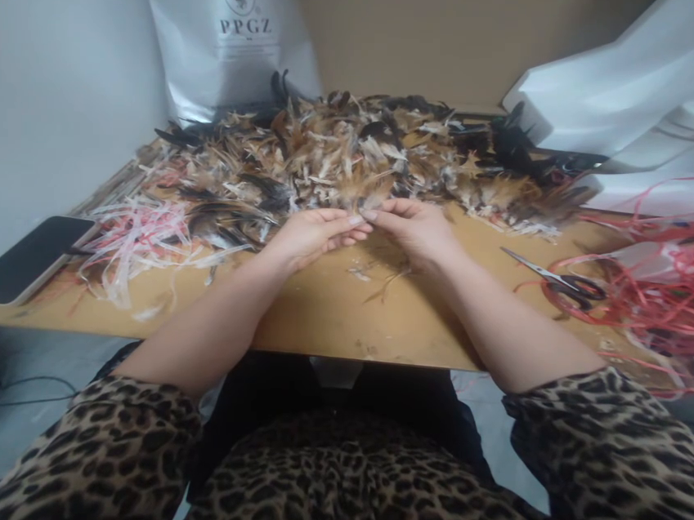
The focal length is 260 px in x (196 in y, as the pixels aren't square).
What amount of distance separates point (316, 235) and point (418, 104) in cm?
56.0

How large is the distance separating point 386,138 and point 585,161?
0.435 meters

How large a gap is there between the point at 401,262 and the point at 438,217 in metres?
0.115

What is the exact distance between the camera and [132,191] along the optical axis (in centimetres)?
38.4

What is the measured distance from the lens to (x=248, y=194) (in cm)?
36.7

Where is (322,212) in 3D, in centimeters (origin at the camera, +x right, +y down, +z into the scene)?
(-3.0, -7.4, 29.8)

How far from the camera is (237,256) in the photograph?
0.344m

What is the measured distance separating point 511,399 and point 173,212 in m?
0.497

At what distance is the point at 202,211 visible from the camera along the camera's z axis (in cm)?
34.9

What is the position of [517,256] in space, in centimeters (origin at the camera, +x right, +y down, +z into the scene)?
(24.1, -0.8, 39.8)

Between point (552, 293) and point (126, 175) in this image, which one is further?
point (126, 175)

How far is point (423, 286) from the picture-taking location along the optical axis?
0.349m

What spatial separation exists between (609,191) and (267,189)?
518mm

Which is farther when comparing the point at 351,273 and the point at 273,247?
the point at 351,273

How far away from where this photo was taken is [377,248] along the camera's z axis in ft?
1.246

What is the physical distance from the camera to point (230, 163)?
0.401 meters

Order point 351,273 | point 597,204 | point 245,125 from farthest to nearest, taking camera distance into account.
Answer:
point 597,204 > point 245,125 > point 351,273

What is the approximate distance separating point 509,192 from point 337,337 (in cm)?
37.8

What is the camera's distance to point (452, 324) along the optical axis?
0.321 m

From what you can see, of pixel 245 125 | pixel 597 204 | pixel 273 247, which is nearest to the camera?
pixel 273 247

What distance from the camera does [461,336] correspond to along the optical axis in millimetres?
312

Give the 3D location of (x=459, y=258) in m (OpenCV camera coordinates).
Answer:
(0.108, -0.002, 0.265)
